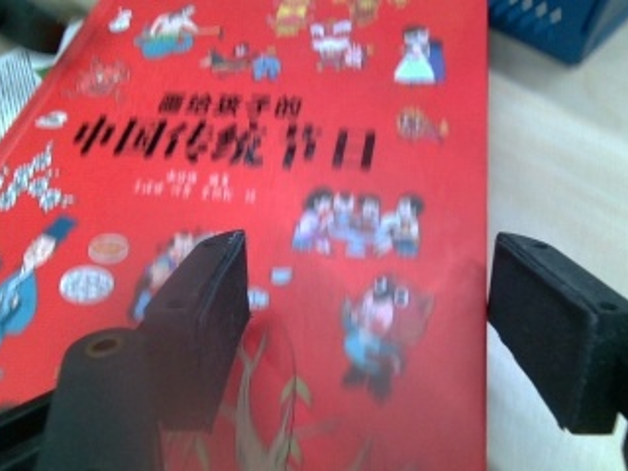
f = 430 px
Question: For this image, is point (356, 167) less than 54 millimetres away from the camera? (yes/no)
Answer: No.

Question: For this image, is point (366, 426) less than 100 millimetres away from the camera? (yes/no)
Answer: Yes.

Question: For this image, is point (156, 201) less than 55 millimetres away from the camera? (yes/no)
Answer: No.

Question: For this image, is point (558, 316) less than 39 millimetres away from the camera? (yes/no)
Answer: No.

